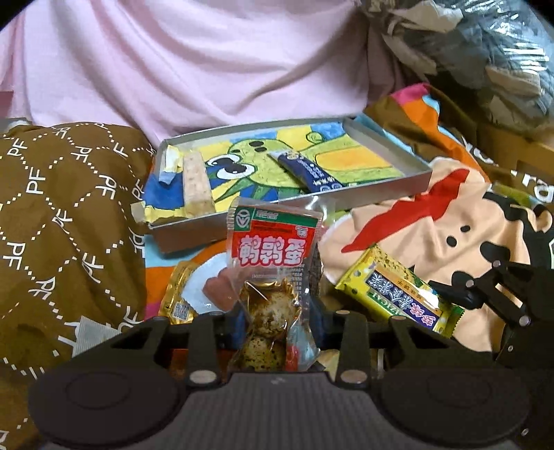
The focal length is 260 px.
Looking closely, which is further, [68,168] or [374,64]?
[374,64]

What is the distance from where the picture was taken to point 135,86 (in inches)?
12.88

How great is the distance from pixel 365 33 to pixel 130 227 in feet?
2.18

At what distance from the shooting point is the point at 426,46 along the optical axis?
322 millimetres

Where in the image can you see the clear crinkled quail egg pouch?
(274, 273)

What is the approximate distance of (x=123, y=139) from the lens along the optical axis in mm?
310

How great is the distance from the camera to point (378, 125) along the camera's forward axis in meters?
0.39

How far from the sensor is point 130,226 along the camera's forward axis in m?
0.24

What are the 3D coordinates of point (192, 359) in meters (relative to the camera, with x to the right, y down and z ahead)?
(-0.026, 0.035, 0.068)

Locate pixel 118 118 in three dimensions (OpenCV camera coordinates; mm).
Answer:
(-269, -205, 334)

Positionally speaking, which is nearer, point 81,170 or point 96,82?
point 81,170

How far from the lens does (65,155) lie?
0.712 ft

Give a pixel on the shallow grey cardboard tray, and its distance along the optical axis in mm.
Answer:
(388, 185), 270 mm

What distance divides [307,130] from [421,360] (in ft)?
1.48

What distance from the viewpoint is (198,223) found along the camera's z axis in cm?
22.5

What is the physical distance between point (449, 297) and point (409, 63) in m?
0.51

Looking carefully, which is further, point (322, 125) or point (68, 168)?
point (322, 125)

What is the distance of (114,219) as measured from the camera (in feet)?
0.73

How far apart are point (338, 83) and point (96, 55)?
0.49 m
